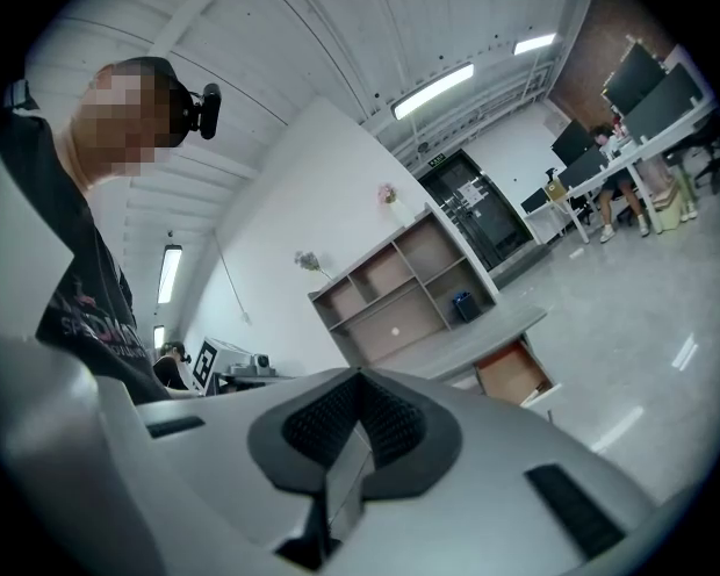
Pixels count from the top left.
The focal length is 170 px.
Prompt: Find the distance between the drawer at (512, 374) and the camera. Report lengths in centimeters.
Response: 42.0 centimeters

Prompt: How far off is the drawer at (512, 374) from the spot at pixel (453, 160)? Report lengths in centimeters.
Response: 383.2 centimeters

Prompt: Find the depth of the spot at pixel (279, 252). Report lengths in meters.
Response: 1.302 meters

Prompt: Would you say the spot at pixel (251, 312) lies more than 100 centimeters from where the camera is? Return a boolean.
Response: true

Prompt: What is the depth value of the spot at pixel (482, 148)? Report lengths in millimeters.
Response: 2412 millimeters

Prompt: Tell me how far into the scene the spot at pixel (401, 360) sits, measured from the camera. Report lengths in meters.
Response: 0.817 meters

